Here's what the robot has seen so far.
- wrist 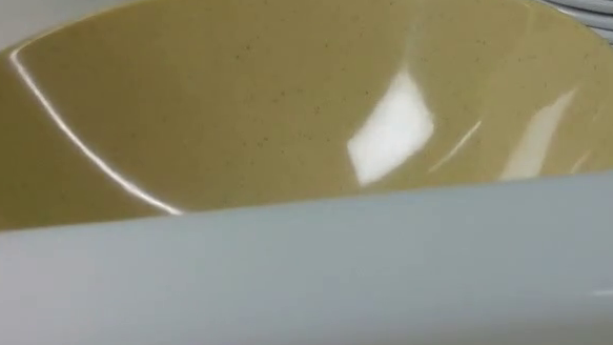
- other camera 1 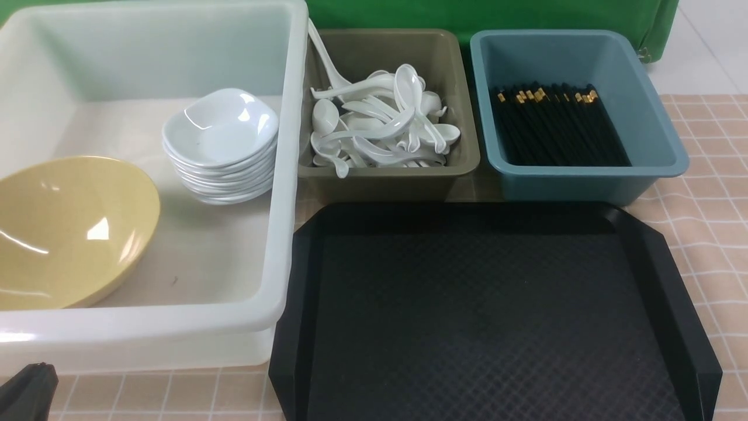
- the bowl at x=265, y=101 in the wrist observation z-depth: 371mm
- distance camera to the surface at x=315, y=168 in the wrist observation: 362mm
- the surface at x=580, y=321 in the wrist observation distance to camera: 127mm
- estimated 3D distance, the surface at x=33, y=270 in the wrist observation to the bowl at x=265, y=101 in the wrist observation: 232mm
